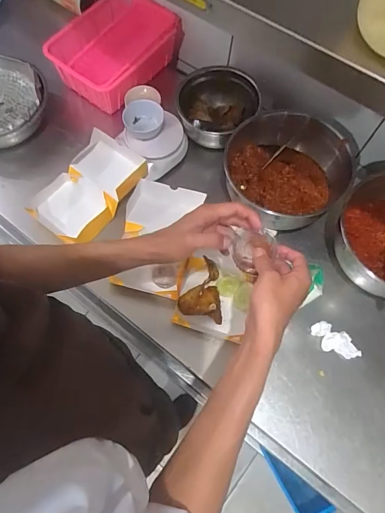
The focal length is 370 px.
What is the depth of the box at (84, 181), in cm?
84.9
